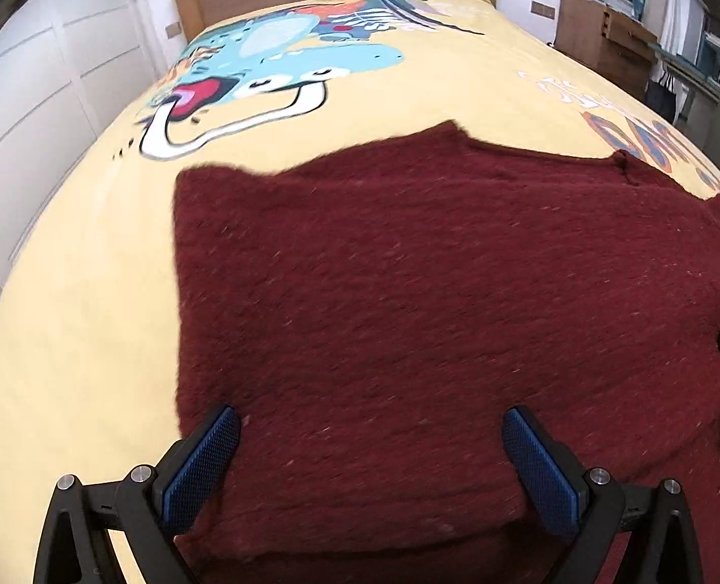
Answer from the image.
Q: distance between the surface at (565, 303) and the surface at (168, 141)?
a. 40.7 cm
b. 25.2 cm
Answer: a
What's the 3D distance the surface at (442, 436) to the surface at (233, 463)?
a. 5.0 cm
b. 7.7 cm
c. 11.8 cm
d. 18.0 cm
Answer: b
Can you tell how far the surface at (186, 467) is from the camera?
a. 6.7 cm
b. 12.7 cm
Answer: a
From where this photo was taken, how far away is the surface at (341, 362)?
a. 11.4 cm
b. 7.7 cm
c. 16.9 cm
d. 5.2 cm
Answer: a
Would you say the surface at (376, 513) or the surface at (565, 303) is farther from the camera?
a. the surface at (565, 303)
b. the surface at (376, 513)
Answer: a
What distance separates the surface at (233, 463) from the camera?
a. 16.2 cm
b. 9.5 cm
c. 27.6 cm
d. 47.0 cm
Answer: b
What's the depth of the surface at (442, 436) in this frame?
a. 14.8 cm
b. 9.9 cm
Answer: b
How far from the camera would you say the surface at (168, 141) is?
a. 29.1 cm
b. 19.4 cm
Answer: a
